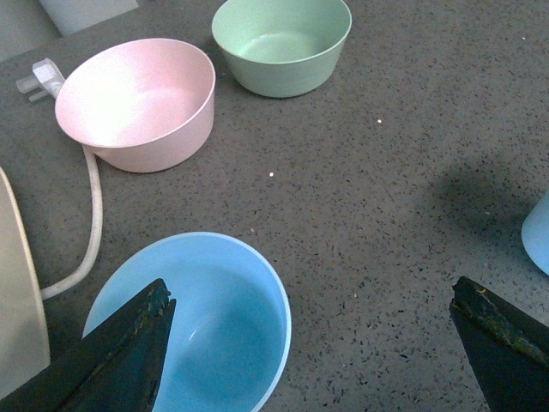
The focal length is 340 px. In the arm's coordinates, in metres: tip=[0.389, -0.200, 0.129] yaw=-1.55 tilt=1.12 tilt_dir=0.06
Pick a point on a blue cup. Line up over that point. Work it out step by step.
Blue cup: at (224, 336)
Spot straight below the gripper: (299, 359)
Error right in the picture: about -0.044 m
Error up in the picture: about 0.013 m
Picture right, in the arm's axes = (cos(yaw), sin(yaw)) = (cos(-1.55), sin(-1.55)) = (0.021, -1.000)
Picture up, in the arm's axes = (-sin(yaw), cos(yaw)) = (1.000, 0.021)
Move = error right * picture right + error up * picture up = -0.044 * (0.021, -1.000) + 0.013 * (1.000, 0.021) = (0.012, 0.044) m
Goal = tip + move = (0.389, -0.200) + (0.012, 0.044) = (0.401, -0.156) m
Length of the move = sqrt(0.012^2 + 0.044^2) = 0.046 m
Lined up before the move (within 0.02 m)? 0.046 >= 0.02, so no
